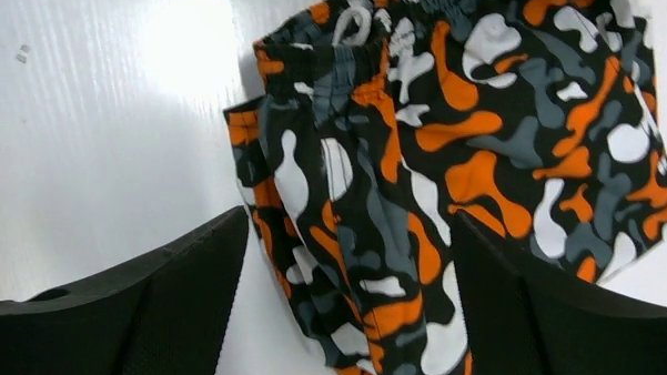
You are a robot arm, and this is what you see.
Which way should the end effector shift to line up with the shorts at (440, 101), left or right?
right

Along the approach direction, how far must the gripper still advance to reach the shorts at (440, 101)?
3.9 inches

